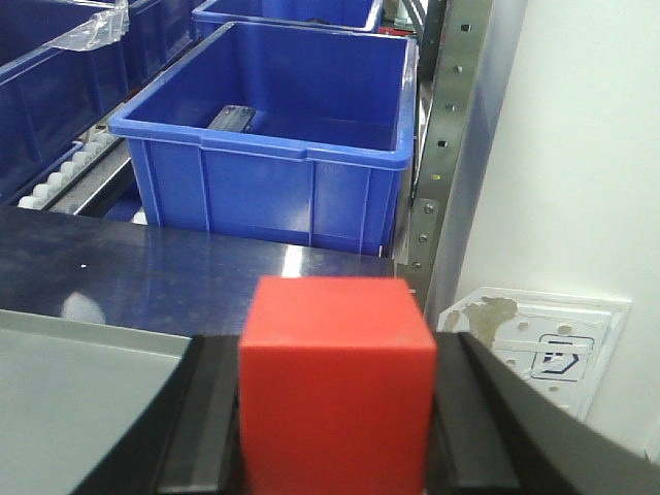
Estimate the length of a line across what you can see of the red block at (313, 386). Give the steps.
Actual span ~ 3.2 cm
Opposite edges: (240, 386), (431, 386)
Span in pixels = 431 - 240 = 191 px
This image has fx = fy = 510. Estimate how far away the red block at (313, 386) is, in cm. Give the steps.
Distance from the camera = focal length * actual span / span in pixels = 510 * 3.2 / 191 = 8.5 cm
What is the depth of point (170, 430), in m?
0.081
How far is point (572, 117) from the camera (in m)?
0.739
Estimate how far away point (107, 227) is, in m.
0.648
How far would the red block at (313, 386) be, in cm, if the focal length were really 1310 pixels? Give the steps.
Distance from the camera = focal length * actual span / span in pixels = 1310 * 3.2 / 191 = 21.9 cm
